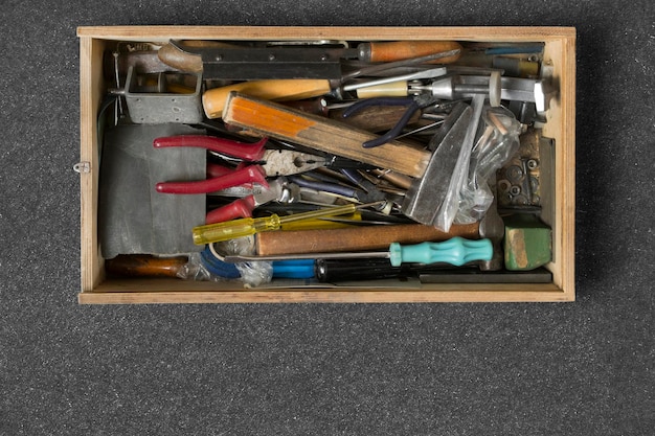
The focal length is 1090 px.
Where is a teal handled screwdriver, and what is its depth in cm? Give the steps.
Position in the image: (402, 253)
Edge pixels: (222, 259), (492, 249)
Span in pixels = √((492 - 222)² + (259 - 249)²) = 270 px
True span ≈ 27.9 cm
Depth = focal length · true span / span in pixels = 1090 · 27.9 / 270 = 112.6 cm
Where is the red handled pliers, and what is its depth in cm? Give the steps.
Position in the image: (245, 170)
Edge pixels: (155, 147), (326, 162)
Span in pixels = √((326 - 155)² + (162 - 147)²) = 172 px
True span ≈ 17.8 cm
Depth = focal length · true span / span in pixels = 1090 · 17.8 / 172 = 112.8 cm
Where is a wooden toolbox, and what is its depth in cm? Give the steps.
Position in the image: (328, 294)
Edge pixels: (81, 177), (574, 168)
Span in pixels = √((574 - 81)² + (177 - 168)²) = 493 px
True span ≈ 50.5 cm
Depth = focal length · true span / span in pixels = 1090 · 50.5 / 493 = 111.7 cm
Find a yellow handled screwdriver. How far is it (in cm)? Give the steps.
Position in the image: (262, 225)
Edge pixels: (195, 235), (377, 204)
Span in pixels = √((377 - 195)² + (235 - 204)²) = 185 px
True span ≈ 19.2 cm
Depth = focal length · true span / span in pixels = 1090 · 19.2 / 185 = 113.1 cm
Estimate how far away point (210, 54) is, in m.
1.103
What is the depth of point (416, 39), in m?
1.113
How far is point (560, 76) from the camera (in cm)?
111.2
